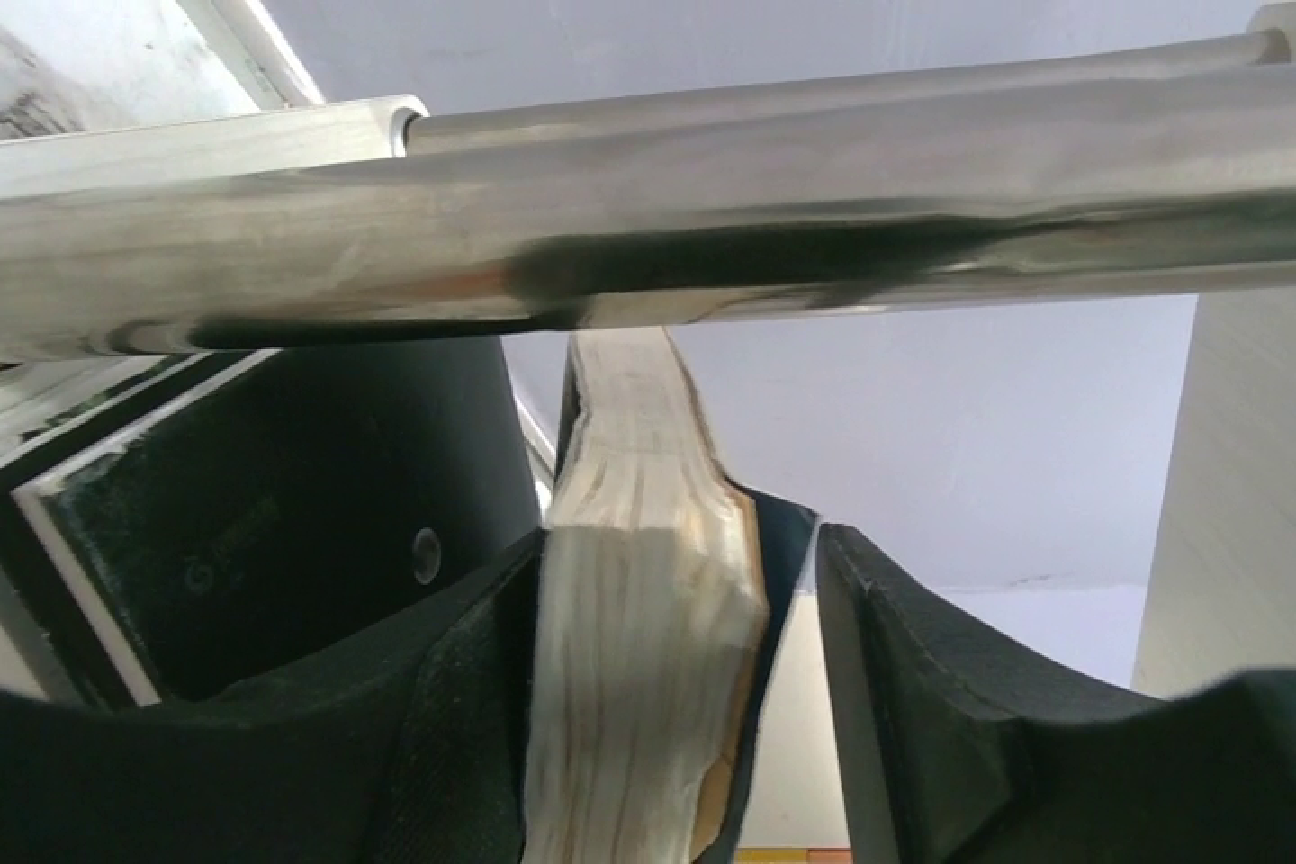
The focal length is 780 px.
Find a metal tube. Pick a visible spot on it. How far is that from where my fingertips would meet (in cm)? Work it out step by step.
Where the fingertips would meet: pixel (689, 539), depth ≈ 14.9 cm
Metal tube: pixel (1273, 175), depth ≈ 8.8 cm
Forward = object depth - fingertip depth = 8.8 - 14.9 = -6.1 cm
Right of the fingertips ≈ 7.0 cm
Down from the fingertips ≈ -4.9 cm
Total distance = √(forward² + right² + down²) = √((-6.1)² + 7.0² + (-4.9)²) = 10.5 cm
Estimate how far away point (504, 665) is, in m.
0.108
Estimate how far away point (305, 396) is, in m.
0.155
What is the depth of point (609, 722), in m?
0.112
